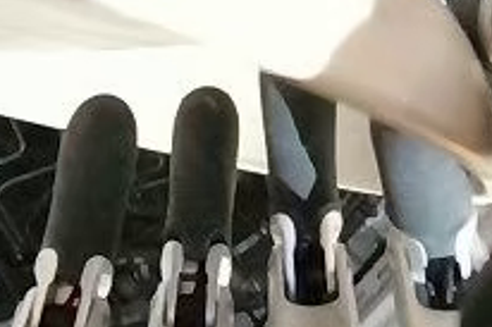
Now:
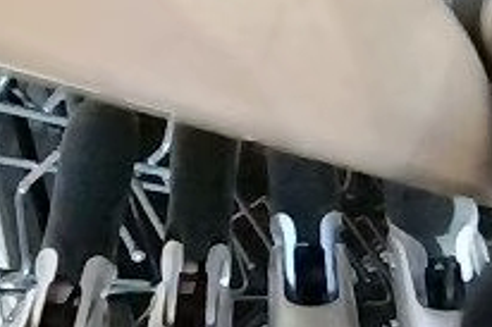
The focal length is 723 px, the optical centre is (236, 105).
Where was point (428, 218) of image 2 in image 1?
on the gripper
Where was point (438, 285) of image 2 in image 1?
on the gripper
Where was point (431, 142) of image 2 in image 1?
moved
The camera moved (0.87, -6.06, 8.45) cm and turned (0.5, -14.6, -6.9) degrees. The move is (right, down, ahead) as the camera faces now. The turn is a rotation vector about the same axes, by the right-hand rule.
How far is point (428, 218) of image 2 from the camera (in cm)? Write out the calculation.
Same point in image 1: it moves with the camera, so can't triangulate
Depth by eye: about 10.2 cm
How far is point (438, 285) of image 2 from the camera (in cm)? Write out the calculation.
Same point in image 1: it moves with the camera, so can't triangulate
Depth by eye: about 10.2 cm
